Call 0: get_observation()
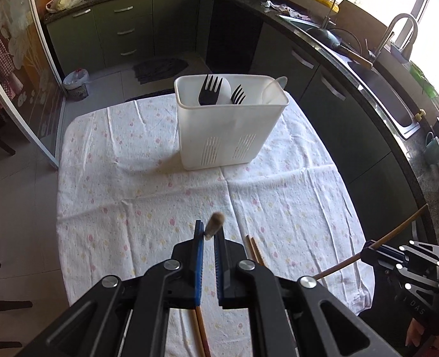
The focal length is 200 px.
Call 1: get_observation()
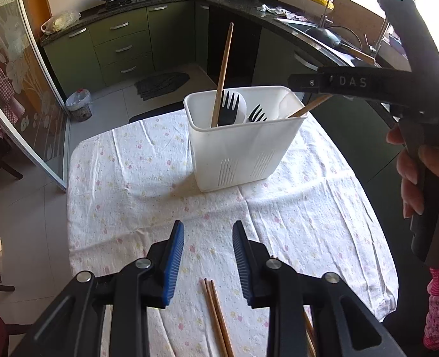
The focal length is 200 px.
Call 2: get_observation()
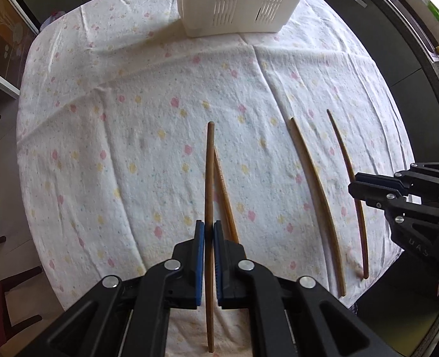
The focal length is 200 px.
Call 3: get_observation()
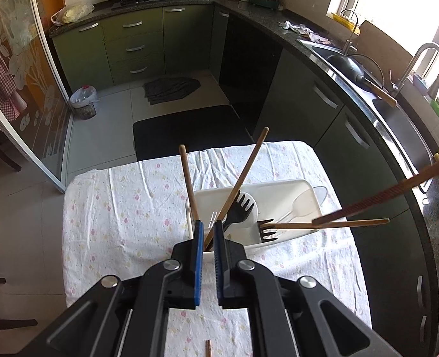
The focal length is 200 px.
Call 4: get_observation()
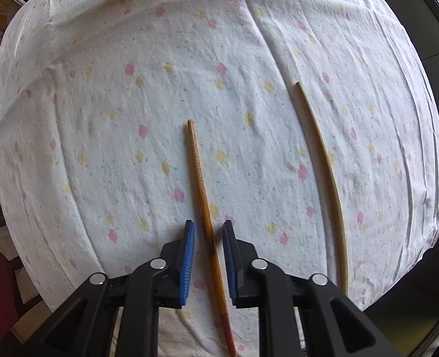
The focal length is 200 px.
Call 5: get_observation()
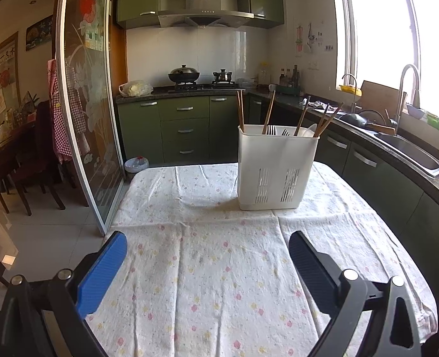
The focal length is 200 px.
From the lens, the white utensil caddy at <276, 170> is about 14 inches away.
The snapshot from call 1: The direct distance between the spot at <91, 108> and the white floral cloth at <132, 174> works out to 60 inches.
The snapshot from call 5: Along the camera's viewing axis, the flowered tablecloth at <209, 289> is 9 inches out.
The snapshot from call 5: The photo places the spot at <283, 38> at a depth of 69 inches.
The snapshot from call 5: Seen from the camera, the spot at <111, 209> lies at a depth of 55 inches.
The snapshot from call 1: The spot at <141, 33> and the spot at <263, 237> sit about 67 inches from each other.
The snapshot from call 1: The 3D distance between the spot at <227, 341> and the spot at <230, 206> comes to 8 inches.
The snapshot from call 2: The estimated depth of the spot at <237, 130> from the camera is 7 inches.
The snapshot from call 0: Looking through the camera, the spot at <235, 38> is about 40 inches away.
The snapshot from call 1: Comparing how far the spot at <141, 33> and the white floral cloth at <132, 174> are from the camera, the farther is the spot at <141, 33>.
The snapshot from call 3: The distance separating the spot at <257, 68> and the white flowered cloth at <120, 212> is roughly 40 inches.
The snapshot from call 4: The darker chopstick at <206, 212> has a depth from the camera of 5 inches.
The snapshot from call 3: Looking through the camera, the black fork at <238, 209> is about 8 inches away.
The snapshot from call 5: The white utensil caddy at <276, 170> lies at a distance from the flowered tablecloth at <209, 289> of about 9 inches.
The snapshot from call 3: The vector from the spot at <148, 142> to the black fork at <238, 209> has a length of 48 inches.
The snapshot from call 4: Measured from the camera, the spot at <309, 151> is 5 inches away.
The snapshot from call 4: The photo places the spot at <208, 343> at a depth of 6 inches.
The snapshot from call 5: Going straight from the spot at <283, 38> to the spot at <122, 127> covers 80 inches.
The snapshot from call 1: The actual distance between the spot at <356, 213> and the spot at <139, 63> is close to 73 inches.
